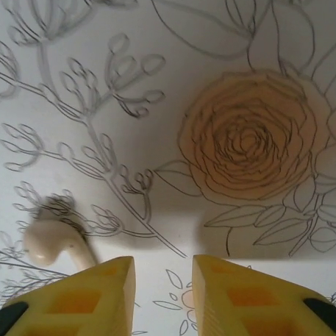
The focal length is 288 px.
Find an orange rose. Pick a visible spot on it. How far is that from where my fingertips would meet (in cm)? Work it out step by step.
Where the fingertips would meet: at (163, 268), depth ~ 9.3 cm
Orange rose: at (253, 137), depth ~ 7.9 cm
Ahead = object depth - fingertip depth = 7.9 - 9.3 = -1.4 cm
Right of the fingertips ~ 2.5 cm
Down from the fingertips ~ -4.1 cm
Total distance = sqrt(ahead**2 + right**2 + down**2) = sqrt((-1.4)**2 + 2.5**2 + (-4.1)**2) = 5.0 cm
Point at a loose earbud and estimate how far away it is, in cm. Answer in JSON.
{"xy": [50, 242], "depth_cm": 9.5}
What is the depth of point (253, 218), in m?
0.090
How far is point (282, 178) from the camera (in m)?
0.083
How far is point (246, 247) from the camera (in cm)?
9.5
